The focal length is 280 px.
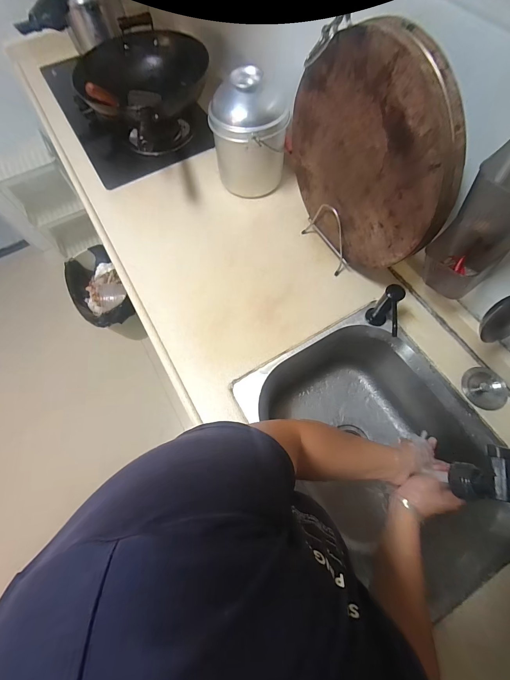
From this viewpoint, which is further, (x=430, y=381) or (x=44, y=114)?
(x=44, y=114)

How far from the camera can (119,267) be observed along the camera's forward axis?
2.392 ft

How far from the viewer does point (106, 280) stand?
0.947 meters

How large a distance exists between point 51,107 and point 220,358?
1173mm

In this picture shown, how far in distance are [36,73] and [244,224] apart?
1.175 meters

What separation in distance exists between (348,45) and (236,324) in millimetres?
500

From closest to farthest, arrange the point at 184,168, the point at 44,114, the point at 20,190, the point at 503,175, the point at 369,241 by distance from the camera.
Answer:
the point at 503,175, the point at 369,241, the point at 184,168, the point at 44,114, the point at 20,190

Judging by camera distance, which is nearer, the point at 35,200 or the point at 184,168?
the point at 184,168

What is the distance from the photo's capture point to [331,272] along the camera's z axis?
702 mm

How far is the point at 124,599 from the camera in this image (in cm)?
9.4

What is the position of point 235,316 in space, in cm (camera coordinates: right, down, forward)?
(-4.7, -5.5, 67.3)

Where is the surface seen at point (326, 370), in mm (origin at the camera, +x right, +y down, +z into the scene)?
(201, 85, 804)

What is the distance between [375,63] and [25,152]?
5.446 feet

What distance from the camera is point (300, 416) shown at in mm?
773

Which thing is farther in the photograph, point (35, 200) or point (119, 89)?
point (35, 200)

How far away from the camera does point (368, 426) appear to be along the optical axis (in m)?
0.754

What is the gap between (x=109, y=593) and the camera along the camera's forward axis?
0.094m

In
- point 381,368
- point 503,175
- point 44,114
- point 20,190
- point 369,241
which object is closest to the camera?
point 503,175

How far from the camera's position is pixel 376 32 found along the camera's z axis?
37.7cm

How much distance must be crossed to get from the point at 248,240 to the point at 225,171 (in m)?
0.204

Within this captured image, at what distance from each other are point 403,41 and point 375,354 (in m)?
0.602

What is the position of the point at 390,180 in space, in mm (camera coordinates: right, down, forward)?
(219, -258, 460)

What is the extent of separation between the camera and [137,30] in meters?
0.912
